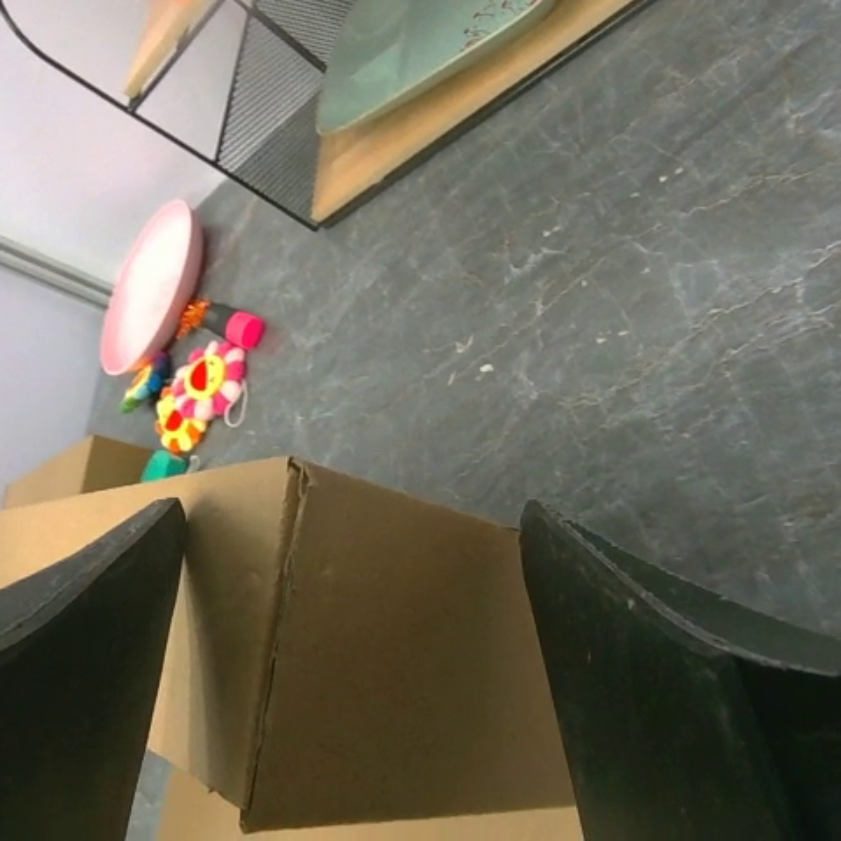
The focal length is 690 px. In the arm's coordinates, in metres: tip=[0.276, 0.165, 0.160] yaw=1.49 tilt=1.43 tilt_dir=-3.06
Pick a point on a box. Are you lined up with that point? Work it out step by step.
Box: at (353, 678)
Where the gripper would land if it went straight down: (354, 517)
Gap right in the image ≈ 0.003 m
Gap up in the image ≈ -0.034 m
Image right, in the arm's axes = (cos(yaw), sin(yaw)) = (cos(1.49), sin(1.49)) = (0.081, 0.997)
Image up, in the arm's axes = (-sin(yaw), cos(yaw)) = (-0.997, 0.081)
Move = gap right × image right + gap up × image up = 0.003 × (0.081, 0.997) + (-0.034) × (-0.997, 0.081) = (0.034, 0.000) m
Goal = tip + move = (0.276, 0.165) + (0.034, 0.000) = (0.310, 0.165) m
Length of the move = √(0.034² + 0.000²) = 0.034 m
Lined up (within 0.02 m)? 0.034 ≥ 0.02, so no
